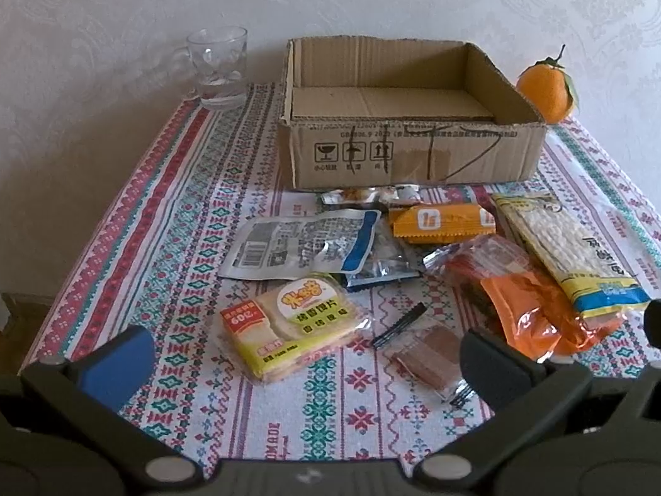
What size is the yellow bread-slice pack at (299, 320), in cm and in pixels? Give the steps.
Actual span ≈ 7.9 cm
Edge pixels: (237, 351), (346, 297)
Span in pixels = √((346 − 237)² + (351 − 297)²) = 122 px
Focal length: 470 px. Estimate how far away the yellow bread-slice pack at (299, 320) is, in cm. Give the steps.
Depth = focal length × actual span / span in pixels = 470 × 7.9 / 122 = 30.4 cm
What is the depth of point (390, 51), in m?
0.594
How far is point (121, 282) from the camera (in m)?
0.343
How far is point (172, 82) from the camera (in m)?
0.649
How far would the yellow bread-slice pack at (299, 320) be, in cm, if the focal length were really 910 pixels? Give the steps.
Depth = focal length × actual span / span in pixels = 910 × 7.9 / 122 = 58.9 cm
